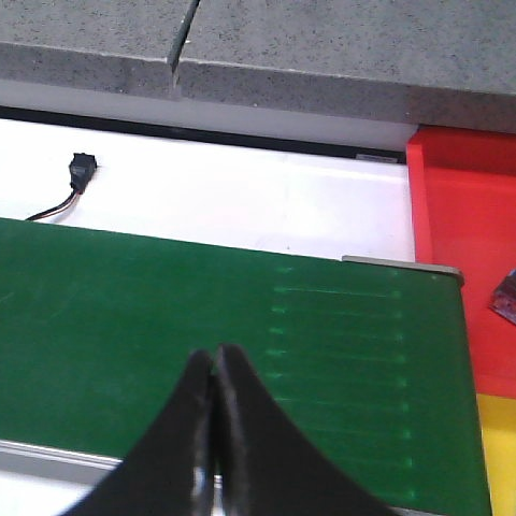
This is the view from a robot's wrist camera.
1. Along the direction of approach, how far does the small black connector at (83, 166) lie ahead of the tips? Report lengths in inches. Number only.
15
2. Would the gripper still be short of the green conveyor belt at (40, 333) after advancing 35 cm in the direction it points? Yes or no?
No
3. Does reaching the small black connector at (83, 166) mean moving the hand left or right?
left
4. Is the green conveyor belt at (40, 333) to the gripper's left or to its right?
left
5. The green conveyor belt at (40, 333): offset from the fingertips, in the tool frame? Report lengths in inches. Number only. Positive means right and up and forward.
[-4, -4, 7]
